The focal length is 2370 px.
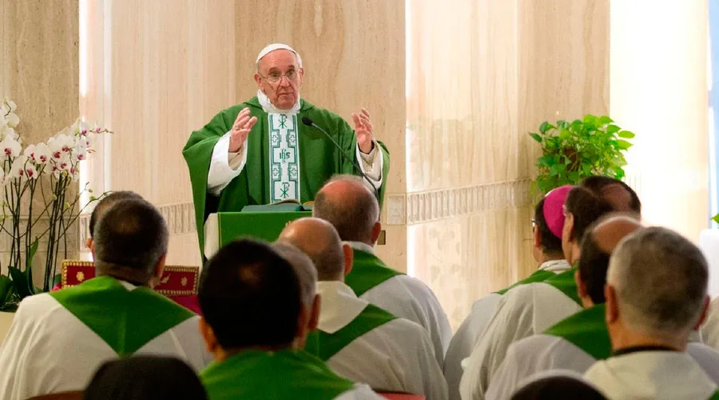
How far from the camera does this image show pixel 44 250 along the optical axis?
13891 millimetres

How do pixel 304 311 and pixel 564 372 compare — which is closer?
pixel 564 372

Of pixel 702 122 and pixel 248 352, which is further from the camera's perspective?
pixel 702 122

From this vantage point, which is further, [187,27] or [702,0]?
[702,0]

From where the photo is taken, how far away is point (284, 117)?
14570 millimetres

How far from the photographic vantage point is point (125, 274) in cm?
706

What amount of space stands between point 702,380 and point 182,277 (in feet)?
13.6

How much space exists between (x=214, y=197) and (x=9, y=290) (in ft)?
7.66

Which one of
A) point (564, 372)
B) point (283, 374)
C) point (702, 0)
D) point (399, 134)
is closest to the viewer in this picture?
point (564, 372)

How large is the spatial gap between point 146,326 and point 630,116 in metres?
17.5

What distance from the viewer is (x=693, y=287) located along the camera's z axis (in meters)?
5.11

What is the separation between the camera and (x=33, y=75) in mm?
13898

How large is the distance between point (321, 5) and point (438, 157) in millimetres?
1577

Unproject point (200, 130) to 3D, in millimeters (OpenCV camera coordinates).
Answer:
(-914, -398, 13672)

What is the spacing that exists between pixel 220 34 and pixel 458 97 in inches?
84.0

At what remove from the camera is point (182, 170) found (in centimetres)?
1762

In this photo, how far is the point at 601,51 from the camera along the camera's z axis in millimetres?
22359

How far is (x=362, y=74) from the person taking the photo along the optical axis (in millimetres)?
17641

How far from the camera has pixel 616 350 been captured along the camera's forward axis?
5187mm

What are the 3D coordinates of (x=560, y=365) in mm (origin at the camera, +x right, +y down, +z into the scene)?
(540, 443, 6375)

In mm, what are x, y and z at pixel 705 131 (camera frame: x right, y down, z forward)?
(3742, -738, 25641)

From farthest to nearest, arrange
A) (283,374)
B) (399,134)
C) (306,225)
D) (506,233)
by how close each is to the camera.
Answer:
(506,233), (399,134), (306,225), (283,374)

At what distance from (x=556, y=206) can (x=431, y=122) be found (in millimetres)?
9693
